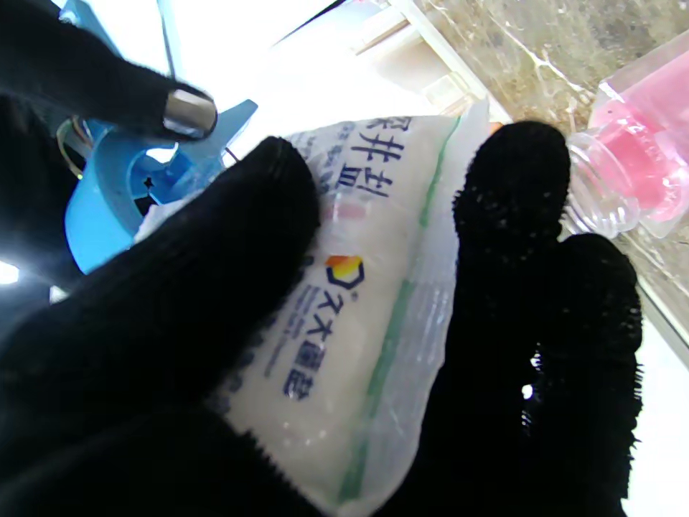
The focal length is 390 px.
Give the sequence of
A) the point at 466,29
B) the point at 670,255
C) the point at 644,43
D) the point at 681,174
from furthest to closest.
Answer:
the point at 466,29, the point at 670,255, the point at 644,43, the point at 681,174

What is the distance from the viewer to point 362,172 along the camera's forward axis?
82 mm

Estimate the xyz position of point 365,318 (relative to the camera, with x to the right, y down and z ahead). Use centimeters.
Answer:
(0.4, 1.1, 7.3)

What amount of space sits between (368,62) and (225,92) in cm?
42.9

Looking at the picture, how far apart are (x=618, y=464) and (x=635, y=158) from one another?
11.9 cm

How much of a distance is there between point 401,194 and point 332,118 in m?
0.863

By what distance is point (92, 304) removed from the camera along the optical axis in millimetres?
58

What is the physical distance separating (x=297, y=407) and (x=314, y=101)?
0.953m

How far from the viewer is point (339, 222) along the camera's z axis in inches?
3.11

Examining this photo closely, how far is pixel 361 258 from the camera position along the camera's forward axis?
0.076m

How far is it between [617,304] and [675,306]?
0.465 meters

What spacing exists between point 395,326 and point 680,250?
0.420m

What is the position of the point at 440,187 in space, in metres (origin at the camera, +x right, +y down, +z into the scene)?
(0.020, -0.015, 0.083)

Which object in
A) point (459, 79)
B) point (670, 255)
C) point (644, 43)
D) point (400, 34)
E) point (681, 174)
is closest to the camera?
point (681, 174)

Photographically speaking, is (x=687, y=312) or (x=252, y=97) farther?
(x=252, y=97)

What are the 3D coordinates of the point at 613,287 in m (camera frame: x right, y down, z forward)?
(0.057, 0.006, 0.084)

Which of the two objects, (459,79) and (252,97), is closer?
(459,79)

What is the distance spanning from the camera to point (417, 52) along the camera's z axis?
2.799ft

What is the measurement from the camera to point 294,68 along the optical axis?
1.010 metres

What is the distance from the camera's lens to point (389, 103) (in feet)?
2.740

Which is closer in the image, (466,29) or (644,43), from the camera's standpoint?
(644,43)

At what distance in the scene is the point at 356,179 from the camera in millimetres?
82

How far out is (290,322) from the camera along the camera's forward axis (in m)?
0.072
